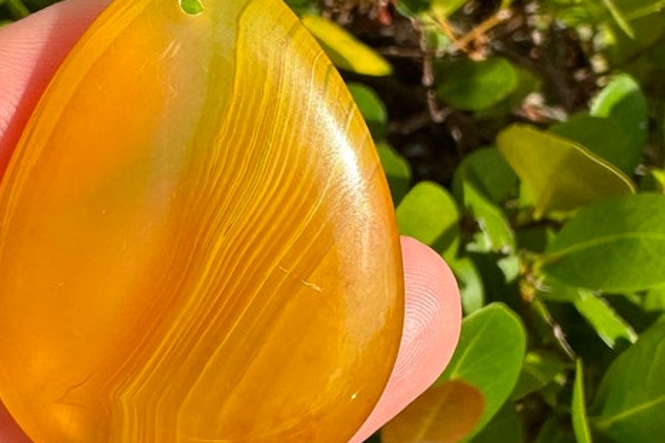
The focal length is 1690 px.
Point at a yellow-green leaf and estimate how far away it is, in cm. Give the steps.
Location: (560, 170)
Endpoints: (497, 143), (632, 193)
Size in the image = sqrt((632 - 497)^2 + (193 - 143)^2) = 144 px
Real size ≈ 2.6 cm
Depth = focal length * real size / size in the image = 1690 * 2.6 / 144 = 30.5 cm
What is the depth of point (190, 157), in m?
0.277
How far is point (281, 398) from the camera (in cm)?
28.5
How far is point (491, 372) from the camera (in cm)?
30.1
